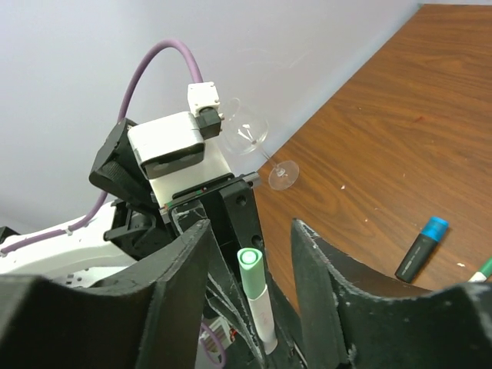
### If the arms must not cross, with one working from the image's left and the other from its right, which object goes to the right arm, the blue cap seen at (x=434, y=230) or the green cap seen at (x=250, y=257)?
The blue cap.

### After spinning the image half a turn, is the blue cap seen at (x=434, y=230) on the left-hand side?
Yes.

